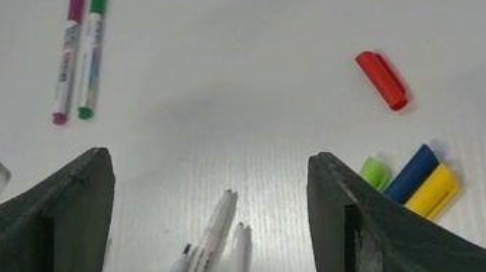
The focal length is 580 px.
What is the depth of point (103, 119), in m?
0.459
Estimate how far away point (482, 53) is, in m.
0.320
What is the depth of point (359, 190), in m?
0.110
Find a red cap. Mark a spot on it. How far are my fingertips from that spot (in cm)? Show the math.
Where the fingertips would meet: at (220, 159), depth ≈ 14.9 cm
Red cap: at (382, 79), depth ≈ 33.6 cm
Forward = object depth - fingertip depth = 33.6 - 14.9 = 18.7 cm
Right of the fingertips ≈ 9.1 cm
Down from the fingertips ≈ -2.5 cm
Distance = sqrt(forward^2 + right^2 + down^2) = sqrt(18.7^2 + 9.1^2 + (-2.5)^2) = 20.9 cm
